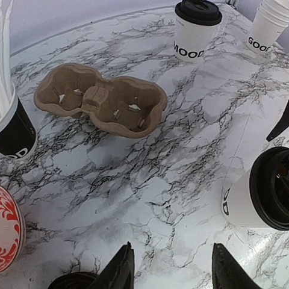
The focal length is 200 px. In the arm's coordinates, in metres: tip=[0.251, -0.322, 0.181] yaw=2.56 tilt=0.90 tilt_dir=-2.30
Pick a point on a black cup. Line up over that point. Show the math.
Black cup: at (7, 129)
Going straight down, the gripper lands at: (150, 245)
Error right in the picture ~ -0.188 m
Error up in the picture ~ 0.115 m
Picture right, in the arm's axes = (cos(yaw), sin(yaw)) = (cos(2.56), sin(2.56)) = (-0.836, 0.549)
Picture up, in the arm's axes = (-sin(yaw), cos(yaw)) = (-0.549, -0.836)
Move = error right * picture right + error up * picture up = -0.188 * (-0.836, 0.549) + 0.115 * (-0.549, -0.836) = (0.094, -0.199) m
Goal = tip + move = (0.251, -0.322) + (0.094, -0.199) = (0.345, -0.521) m
Distance to move = sqrt(0.094**2 + (-0.199)**2) = 0.220 m
Already lined up (within 0.02 m)? 0.220 >= 0.02, so no
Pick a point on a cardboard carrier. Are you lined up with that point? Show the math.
Cardboard carrier: at (101, 105)
Going straight down, the gripper lands at: (150, 245)
Error right in the picture ~ -0.080 m
Error up in the picture ~ 0.188 m
Picture right, in the arm's axes = (cos(yaw), sin(yaw)) = (cos(2.56), sin(2.56)) = (-0.836, 0.549)
Picture up, in the arm's axes = (-sin(yaw), cos(yaw)) = (-0.549, -0.836)
Move = error right * picture right + error up * picture up = -0.080 * (-0.836, 0.549) + 0.188 * (-0.549, -0.836) = (-0.036, -0.201) m
Goal = tip + move = (0.251, -0.322) + (-0.036, -0.201) = (0.215, -0.523) m
Distance to move = sqrt((-0.036)**2 + (-0.201)**2) = 0.204 m
Lined up (within 0.02 m)? 0.204 >= 0.02, so no
